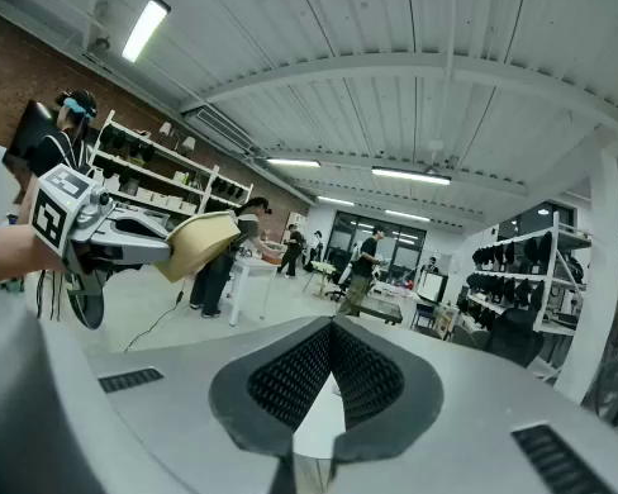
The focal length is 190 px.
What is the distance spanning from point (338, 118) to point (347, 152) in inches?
39.48

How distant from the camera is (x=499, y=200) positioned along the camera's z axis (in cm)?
266.3

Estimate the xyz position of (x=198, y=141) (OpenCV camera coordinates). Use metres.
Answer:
(-2.523, -2.263, 3.631)

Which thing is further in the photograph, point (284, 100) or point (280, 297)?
point (280, 297)

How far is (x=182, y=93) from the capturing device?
2504 mm

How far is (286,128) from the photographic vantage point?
10.167 feet

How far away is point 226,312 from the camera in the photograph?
8.508 feet

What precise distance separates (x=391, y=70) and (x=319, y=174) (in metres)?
3.96

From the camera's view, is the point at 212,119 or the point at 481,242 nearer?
the point at 212,119

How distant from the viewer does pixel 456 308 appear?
8.860ft

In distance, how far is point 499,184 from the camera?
2.08 metres

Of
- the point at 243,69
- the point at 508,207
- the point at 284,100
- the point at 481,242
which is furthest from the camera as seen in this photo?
the point at 481,242

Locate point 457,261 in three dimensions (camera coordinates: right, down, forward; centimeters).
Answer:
(452.9, 55.5, 490.5)

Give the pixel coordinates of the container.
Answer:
(201,241)

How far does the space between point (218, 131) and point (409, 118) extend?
11.005 ft

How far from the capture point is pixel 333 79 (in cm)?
163.0

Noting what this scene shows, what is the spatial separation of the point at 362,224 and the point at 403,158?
2696mm

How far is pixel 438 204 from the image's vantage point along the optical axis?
4186 millimetres
